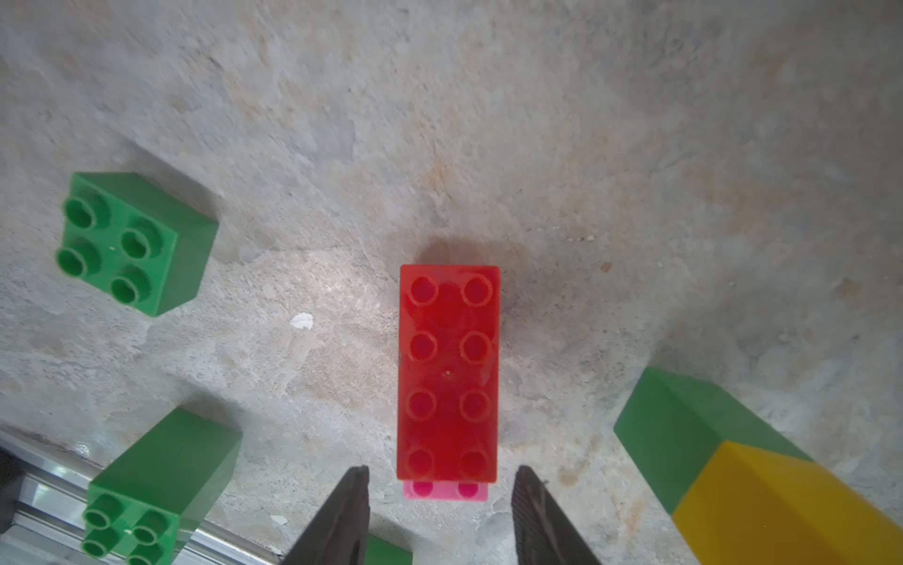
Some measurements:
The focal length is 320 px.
Looking through the back of a transparency of this image, is the green brick @ (136,240) on the right or left of the yellow brick @ (766,509)?
=> right
With the camera's rightward direction counted as positive, is the sideways correction the gripper needs to line up with the yellow brick @ (766,509) positive or negative?
=> positive
After a vertical flip of this frame, where would the green brick @ (136,240) appear: left or right?
=> left
